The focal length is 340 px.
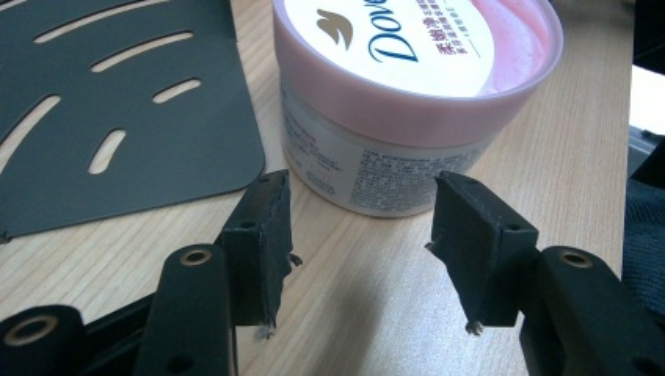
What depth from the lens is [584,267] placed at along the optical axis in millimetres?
65

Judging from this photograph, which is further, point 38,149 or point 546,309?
point 38,149

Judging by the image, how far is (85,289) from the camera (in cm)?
12.0

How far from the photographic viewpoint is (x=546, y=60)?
10.2 centimetres

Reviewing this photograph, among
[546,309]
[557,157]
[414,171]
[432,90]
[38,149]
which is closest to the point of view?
[546,309]

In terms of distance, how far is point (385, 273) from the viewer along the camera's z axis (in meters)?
0.134

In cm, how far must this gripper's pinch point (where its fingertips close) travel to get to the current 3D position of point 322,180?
2.9

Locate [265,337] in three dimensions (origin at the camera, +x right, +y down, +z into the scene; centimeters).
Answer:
(-2.1, 4.9, 11.1)

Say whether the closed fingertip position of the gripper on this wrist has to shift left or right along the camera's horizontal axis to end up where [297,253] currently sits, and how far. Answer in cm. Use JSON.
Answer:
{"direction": "left", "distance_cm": 2.4}

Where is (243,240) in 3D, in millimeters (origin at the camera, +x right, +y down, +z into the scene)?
(-18, 11, 71)

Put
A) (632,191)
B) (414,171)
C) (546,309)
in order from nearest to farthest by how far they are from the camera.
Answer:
(546,309)
(414,171)
(632,191)

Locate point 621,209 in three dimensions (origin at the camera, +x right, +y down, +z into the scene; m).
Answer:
(0.141, 0.010, 0.163)

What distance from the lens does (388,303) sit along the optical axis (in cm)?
12.8

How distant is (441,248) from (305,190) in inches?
2.78

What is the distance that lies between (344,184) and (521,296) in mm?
72

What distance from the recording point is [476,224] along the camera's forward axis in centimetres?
7.9

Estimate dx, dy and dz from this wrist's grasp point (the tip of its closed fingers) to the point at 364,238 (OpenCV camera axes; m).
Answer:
(0.003, 0.015, 0.029)

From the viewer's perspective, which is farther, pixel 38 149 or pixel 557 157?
pixel 557 157

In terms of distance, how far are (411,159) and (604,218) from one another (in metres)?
0.117

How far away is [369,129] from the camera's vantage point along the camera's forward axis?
3.94 inches

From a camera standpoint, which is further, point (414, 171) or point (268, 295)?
point (414, 171)

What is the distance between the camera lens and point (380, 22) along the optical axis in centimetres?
10.1

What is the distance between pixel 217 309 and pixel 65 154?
0.137m

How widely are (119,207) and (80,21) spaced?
0.132 metres

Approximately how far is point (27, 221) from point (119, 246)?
3.7 centimetres

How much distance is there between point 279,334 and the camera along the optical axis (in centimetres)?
11.8

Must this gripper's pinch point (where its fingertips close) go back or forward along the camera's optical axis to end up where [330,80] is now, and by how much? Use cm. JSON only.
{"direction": "back", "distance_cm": 1.9}
